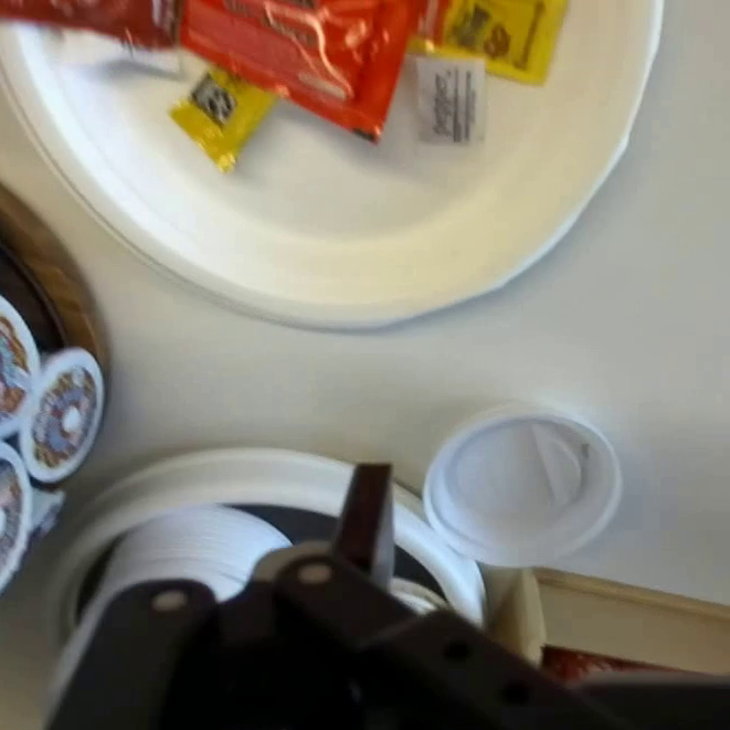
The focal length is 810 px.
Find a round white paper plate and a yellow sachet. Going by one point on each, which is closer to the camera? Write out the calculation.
Round white paper plate: at (352, 233), depth ≈ 32.4 cm
Yellow sachet: at (220, 114), depth ≈ 28.9 cm
Compare the depths: 28.9 < 32.4
Answer: yellow sachet
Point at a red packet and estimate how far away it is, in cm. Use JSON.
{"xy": [313, 48], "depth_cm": 26.2}
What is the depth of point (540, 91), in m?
0.30
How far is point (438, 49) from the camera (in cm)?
28.5
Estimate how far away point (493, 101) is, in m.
0.30
